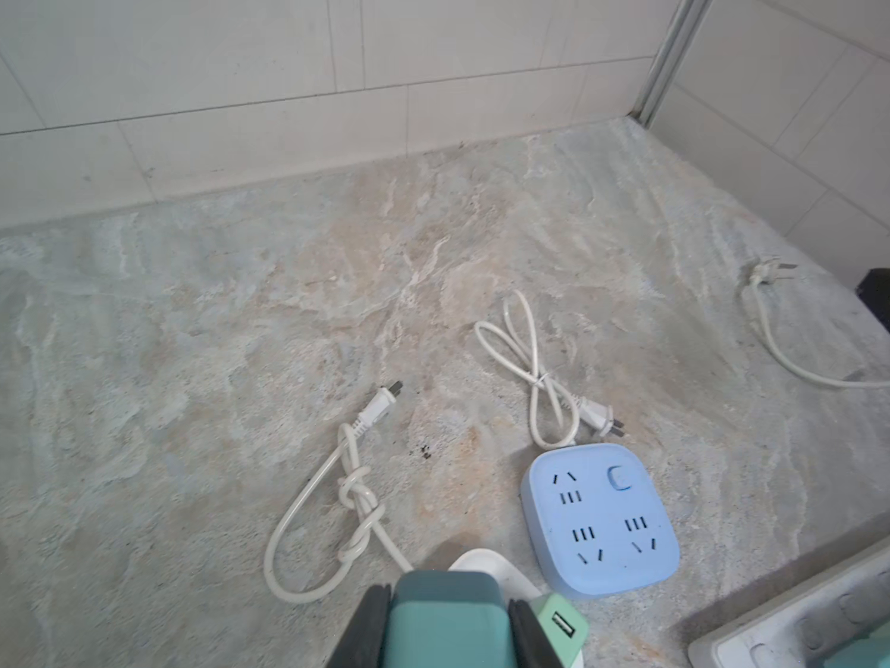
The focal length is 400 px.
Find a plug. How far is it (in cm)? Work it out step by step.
Position in the image: (597, 414)
Endpoints: (578, 396), (621, 436)
Apparent size = sqrt((621 - 578)**2 + (436 - 396)**2) = 59 px
True size ~ 4.9 cm
Distance = focal length * true size / apparent size = 400 * 4.9 / 59 = 33.2 cm
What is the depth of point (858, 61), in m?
0.495
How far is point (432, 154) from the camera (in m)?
0.571
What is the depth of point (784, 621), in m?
0.266
